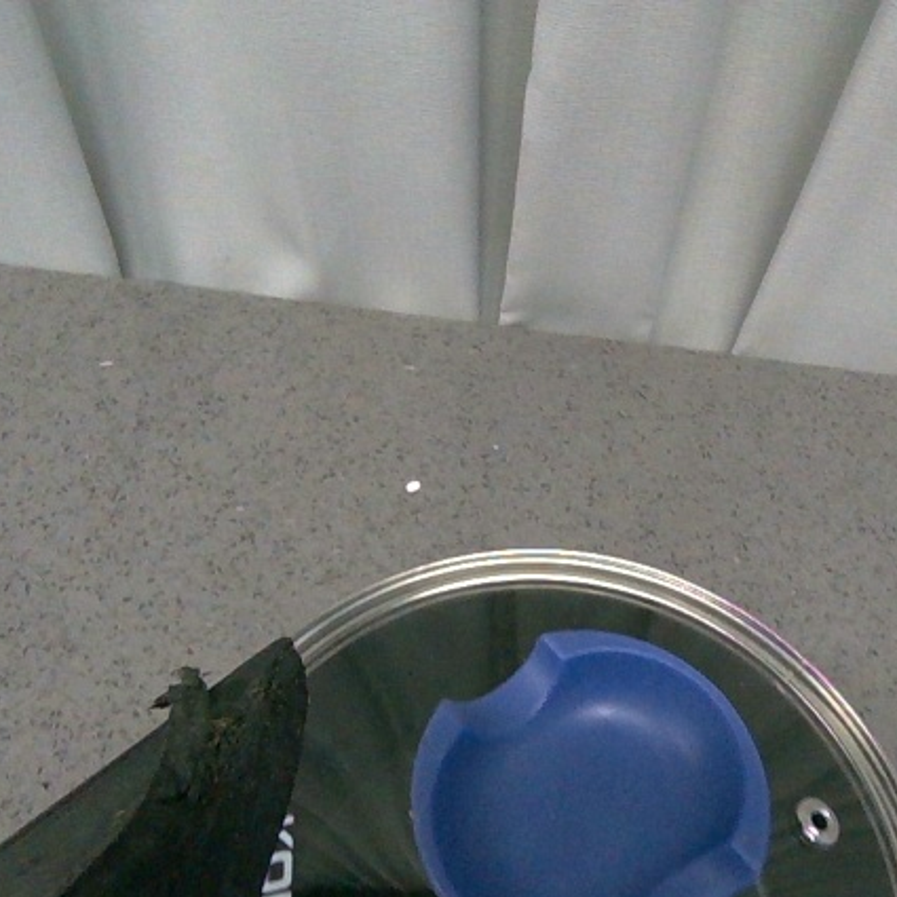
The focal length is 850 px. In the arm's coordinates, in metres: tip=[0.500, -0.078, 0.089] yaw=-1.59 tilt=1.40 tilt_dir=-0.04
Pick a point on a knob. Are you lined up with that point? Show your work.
Knob: pixel (594, 803)
Where the gripper would land if lowered vertically: (596, 879)
Error right in the image ≈ 0.000 m
Error up in the image ≈ 0.012 m
Image right, in the arm's axes = (cos(yaw), sin(yaw)) = (cos(-1.59), sin(-1.59)) = (-0.019, -1.000)
Image up, in the arm's axes = (-sin(yaw), cos(yaw)) = (1.000, -0.019)
Move = error right × image right + error up × image up = 0.000 × (-0.019, -1.000) + 0.012 × (1.000, -0.019) = (0.012, 0.000) m
Goal = tip + move = (0.500, -0.078) + (0.012, 0.000) = (0.512, -0.078) m
Distance to move = √(0.012² + 0.000²) = 0.012 m
Lined up (within 0.02 m)? 0.012 < 0.02, so yes
